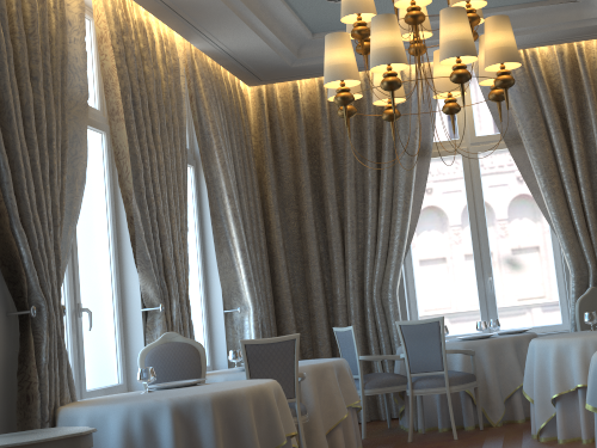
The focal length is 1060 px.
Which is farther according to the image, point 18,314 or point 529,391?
point 529,391

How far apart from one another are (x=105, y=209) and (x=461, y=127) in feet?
16.8

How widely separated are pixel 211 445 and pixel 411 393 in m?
3.77

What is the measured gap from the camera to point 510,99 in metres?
12.1

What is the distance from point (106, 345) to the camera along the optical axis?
9219mm

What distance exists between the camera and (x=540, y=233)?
18.6 metres

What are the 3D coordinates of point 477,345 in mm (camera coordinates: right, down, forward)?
(1760, 1199, 10426)

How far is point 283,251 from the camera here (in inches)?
493

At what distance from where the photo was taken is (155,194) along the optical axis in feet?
30.4

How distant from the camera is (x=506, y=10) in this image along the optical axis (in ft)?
36.7

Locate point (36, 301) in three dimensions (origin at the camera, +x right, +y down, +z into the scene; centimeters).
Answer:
(-165, 48, 690)

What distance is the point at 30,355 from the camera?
6818mm

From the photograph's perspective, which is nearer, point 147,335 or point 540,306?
point 147,335

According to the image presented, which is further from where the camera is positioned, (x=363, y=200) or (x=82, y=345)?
(x=363, y=200)

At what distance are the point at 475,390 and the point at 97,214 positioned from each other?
388 cm

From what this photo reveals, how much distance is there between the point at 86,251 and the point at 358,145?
4.32 metres

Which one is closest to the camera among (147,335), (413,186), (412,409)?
(147,335)

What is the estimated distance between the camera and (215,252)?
36.9 feet

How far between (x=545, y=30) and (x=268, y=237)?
4.00 m

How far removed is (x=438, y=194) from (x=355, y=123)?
22.0 ft

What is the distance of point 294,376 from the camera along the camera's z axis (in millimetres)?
8463

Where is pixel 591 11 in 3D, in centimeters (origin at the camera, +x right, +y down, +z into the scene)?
(319, -231, 1120)

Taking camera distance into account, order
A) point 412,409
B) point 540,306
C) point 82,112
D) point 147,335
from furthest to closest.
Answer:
point 540,306 → point 412,409 → point 147,335 → point 82,112
